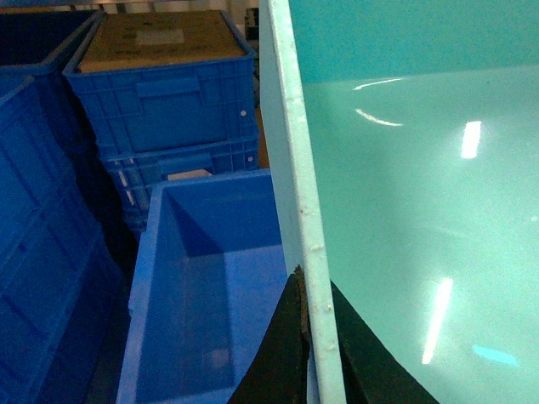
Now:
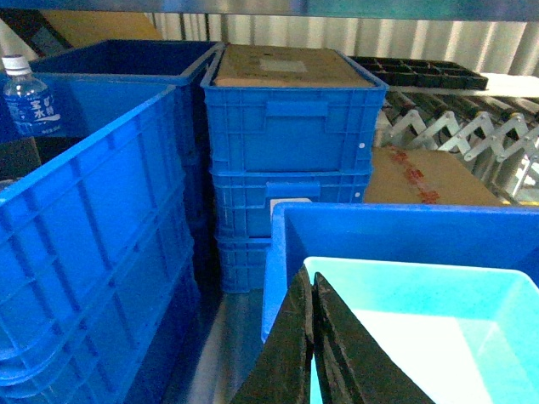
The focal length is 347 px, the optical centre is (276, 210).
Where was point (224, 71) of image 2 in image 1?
[93, 52]
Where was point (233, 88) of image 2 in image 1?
[98, 73]
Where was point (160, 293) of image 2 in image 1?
[67, 282]
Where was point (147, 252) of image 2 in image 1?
[39, 248]
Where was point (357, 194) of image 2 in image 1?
[250, 158]
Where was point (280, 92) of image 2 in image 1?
[147, 72]
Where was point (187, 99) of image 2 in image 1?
[57, 85]
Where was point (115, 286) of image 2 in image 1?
[1, 288]
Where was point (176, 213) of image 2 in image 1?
[70, 204]
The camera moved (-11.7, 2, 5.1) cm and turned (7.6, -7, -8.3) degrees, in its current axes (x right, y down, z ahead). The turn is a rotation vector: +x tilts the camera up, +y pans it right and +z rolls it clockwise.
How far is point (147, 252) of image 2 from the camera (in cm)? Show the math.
In image 1: (39, 248)
Lens distortion: small
Corrected for the turn = (39, 248) rotated by (-7.6, 7, 8.3) degrees = (87, 261)
Parallax in x = 87 - 147 = -60 px
Pixels from centre = 87 - 276 = -189 px
Depth = (focal length * move right - pixels from centre * move ahead) / parallax = (347 * (-11.7) - (-189) * 5.1) / (-60) = (-4059.9 - (-963.9)) / (-60) = -3096 / (-60) = 51.6 cm
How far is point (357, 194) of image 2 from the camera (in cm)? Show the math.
In image 1: (250, 158)
Lens distortion: small
Corrected for the turn = (250, 158) rotated by (-7.6, 7, 8.3) degrees = (297, 204)
Parallax in x = 297 - 357 = -60 px
Pixels from centre = 297 - 276 = 21 px
Depth = (focal length * move right - pixels from centre * move ahead) / parallax = (347 * (-11.7) - 21 * 5.1) / (-60) = (-4059.9 - 107.1) / (-60) = -4167 / (-60) = 69.5 cm
